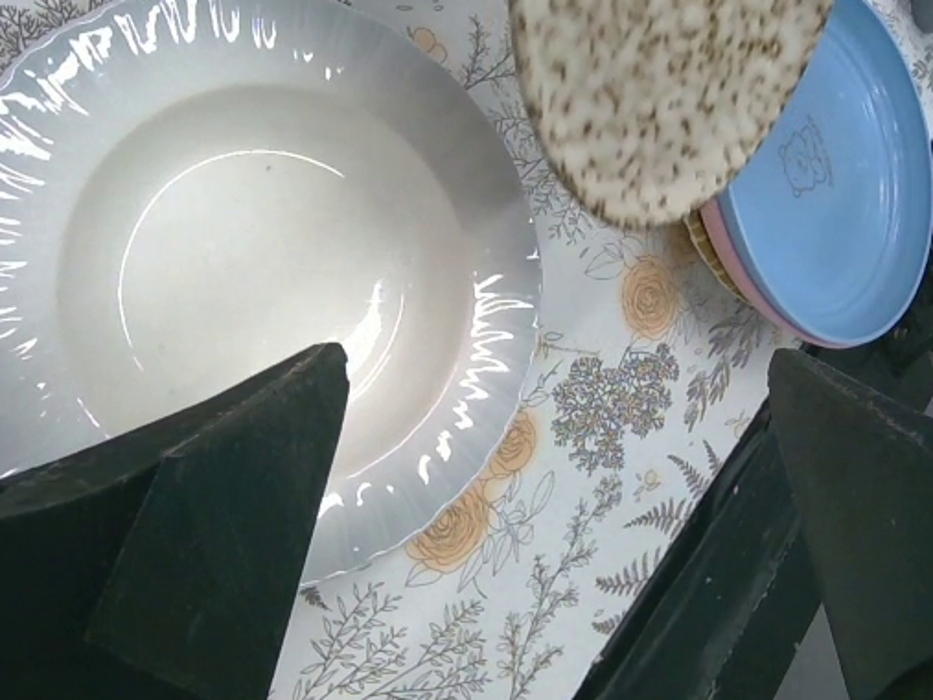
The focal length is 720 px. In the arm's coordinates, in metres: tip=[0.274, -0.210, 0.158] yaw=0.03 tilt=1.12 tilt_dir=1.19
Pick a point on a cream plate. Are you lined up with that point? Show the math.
Cream plate: at (240, 177)
Going straight down, the gripper lands at: (309, 352)
Error right in the image ≈ -0.029 m
Error up in the image ≈ 0.057 m
Image right, in the arm's axes = (cos(yaw), sin(yaw)) = (cos(0.03), sin(0.03)) = (1.000, 0.030)
Image up, in the arm's axes = (-sin(yaw), cos(yaw)) = (-0.030, 1.000)
Move = error right × image right + error up × image up = -0.029 × (1.000, 0.030) + 0.057 × (-0.030, 1.000) = (-0.031, 0.056) m
New position = tip + move = (0.274, -0.210) + (-0.031, 0.056) = (0.243, -0.154) m
Distance to move = √((-0.031)² + 0.056²) = 0.064 m
Lined up (within 0.02 m)? 0.064 ≥ 0.02, so no
